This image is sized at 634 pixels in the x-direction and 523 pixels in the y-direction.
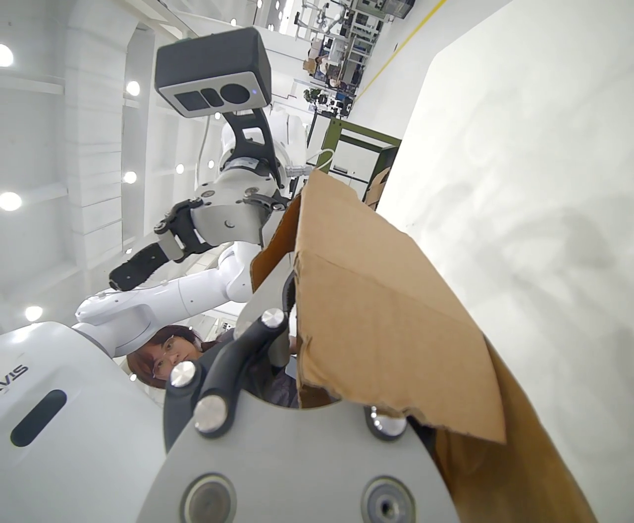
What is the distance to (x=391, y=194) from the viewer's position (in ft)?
1.802

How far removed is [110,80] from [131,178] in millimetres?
1695

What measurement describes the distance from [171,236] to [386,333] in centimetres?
17.0

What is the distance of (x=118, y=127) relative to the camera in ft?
13.532

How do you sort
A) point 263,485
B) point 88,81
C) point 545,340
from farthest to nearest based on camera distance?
1. point 88,81
2. point 545,340
3. point 263,485

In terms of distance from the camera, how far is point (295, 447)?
0.051m

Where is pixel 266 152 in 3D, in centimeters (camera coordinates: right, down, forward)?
(-4.2, -9.2, 22.6)

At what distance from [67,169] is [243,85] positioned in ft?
17.843

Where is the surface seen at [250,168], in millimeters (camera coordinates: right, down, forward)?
(-55, -72, 213)

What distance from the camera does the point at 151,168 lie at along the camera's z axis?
4962 millimetres

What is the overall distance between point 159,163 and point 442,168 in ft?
20.257

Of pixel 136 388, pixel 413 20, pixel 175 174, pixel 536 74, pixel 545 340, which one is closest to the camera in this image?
pixel 545 340

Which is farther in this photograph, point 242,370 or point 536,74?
point 536,74

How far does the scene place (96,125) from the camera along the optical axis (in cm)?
377.5

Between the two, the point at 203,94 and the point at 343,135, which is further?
the point at 343,135

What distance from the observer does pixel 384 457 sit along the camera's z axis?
1.96 inches

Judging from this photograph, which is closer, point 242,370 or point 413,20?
point 242,370

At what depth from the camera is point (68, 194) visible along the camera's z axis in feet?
12.423

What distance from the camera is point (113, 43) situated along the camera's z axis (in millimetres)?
3481

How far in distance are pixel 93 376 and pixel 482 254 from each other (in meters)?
0.527

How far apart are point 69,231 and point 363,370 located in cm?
578.7

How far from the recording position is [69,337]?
331 millimetres

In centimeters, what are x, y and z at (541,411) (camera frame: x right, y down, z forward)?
(17.1, 12.1, 15.4)
